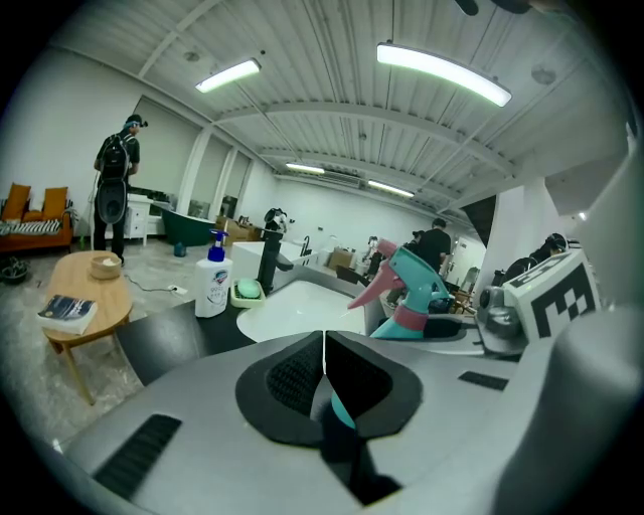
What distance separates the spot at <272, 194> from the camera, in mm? 5107 mm
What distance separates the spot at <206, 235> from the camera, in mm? 2807 mm
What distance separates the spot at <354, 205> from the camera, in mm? 4384 mm
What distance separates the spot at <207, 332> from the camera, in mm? 216 mm
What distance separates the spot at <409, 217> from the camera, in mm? 4029 mm
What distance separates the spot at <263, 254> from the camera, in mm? 453 mm
